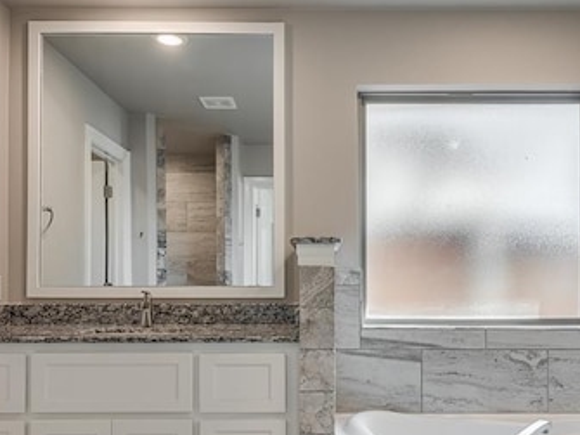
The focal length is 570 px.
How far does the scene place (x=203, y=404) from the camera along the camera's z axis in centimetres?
200

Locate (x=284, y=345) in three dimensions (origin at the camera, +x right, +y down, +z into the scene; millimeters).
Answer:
(-16, 466, 2007)

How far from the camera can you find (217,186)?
2.61 metres

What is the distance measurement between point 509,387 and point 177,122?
75.7 inches

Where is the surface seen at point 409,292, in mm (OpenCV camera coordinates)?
(576, 361, 2663)

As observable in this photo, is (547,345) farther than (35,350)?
Yes

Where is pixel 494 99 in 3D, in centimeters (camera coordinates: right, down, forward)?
(98, -55, 273)

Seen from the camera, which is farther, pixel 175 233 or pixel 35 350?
pixel 175 233

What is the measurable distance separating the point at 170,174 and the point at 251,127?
1.40 feet

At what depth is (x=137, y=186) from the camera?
8.70ft

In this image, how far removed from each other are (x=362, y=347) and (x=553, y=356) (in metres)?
0.86

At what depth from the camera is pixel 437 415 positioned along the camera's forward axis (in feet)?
7.91

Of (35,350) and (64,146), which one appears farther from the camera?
(64,146)

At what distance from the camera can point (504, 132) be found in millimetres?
2732

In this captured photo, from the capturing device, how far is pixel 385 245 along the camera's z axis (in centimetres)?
270

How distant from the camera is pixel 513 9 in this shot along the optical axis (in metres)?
2.62

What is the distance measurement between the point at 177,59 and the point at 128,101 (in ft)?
0.96

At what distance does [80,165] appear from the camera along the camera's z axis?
2.69 m

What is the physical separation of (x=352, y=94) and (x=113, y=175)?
116cm

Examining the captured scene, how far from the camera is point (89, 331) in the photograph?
2298 mm

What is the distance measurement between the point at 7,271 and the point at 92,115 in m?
0.81
